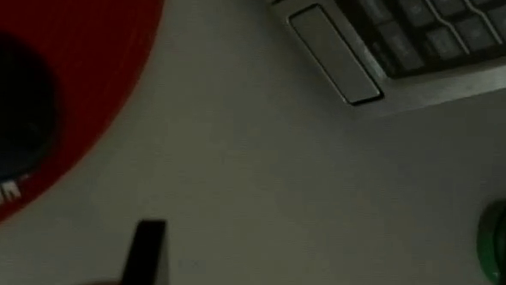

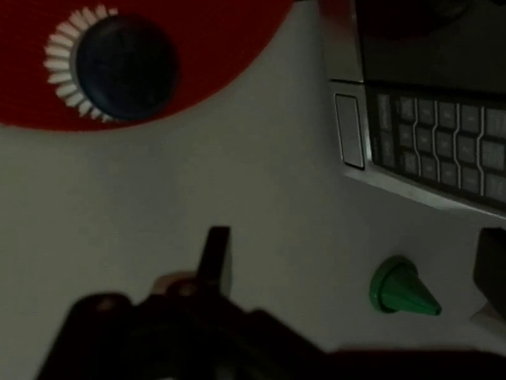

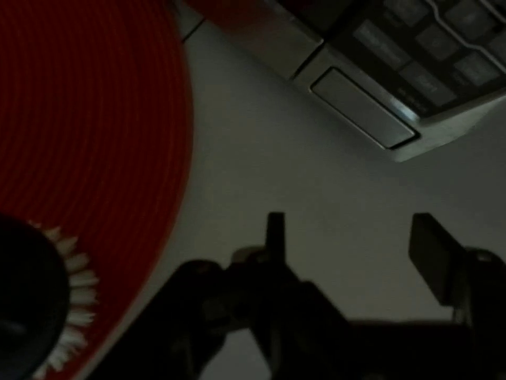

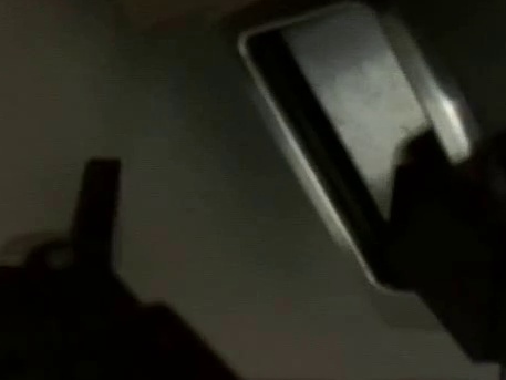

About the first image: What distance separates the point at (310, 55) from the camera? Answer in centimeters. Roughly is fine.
Around 36 cm.
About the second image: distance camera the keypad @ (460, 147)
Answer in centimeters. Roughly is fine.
Roughly 29 cm.
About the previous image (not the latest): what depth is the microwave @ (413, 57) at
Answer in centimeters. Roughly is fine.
I'd say 17 cm.
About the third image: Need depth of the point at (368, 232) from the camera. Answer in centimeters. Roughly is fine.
It's about 25 cm away.
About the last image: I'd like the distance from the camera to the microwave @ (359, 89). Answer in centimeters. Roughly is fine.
Looks like 16 cm.
